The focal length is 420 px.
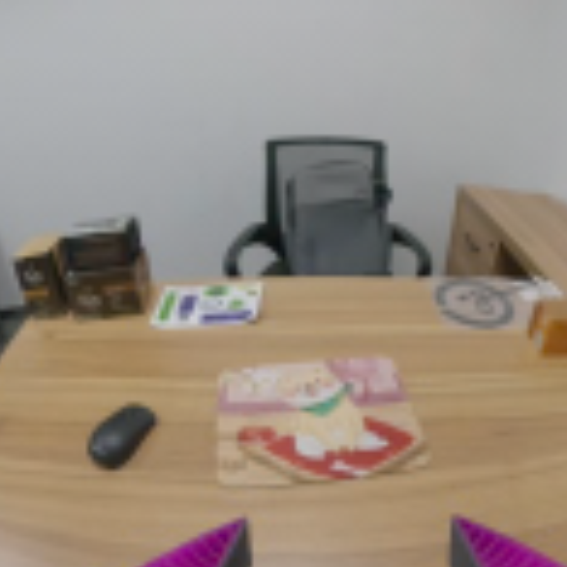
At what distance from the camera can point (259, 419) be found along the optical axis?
527mm

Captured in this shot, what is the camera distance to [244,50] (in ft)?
5.161

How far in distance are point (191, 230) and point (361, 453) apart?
1662 mm

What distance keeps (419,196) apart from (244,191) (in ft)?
2.551

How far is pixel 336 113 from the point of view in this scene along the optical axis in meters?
1.695

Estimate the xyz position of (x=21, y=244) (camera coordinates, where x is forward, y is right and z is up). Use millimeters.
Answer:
(2001, -1458, 289)

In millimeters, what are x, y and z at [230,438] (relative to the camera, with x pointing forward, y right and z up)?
(500, -70, -188)

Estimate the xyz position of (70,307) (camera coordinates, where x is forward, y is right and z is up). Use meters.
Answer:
(0.799, -0.445, -0.029)

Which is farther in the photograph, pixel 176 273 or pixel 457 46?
pixel 176 273

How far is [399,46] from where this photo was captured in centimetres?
152.3

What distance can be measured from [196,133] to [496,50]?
1.338 meters

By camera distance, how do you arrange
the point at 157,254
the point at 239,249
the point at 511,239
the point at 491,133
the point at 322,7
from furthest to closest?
the point at 157,254, the point at 491,133, the point at 322,7, the point at 239,249, the point at 511,239

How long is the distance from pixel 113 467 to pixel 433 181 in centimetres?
173.8

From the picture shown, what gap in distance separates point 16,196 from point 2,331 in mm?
751

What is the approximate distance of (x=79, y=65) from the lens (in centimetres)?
157.4

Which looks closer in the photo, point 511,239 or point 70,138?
point 511,239

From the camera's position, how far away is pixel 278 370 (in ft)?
1.992

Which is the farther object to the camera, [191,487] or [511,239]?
[511,239]

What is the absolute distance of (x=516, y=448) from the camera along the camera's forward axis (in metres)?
0.455

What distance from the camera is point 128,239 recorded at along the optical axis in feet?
2.311

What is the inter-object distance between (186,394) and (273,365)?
13.6cm

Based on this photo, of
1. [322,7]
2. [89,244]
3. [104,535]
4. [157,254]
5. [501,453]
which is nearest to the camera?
[104,535]

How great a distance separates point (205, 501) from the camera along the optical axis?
16.65 inches
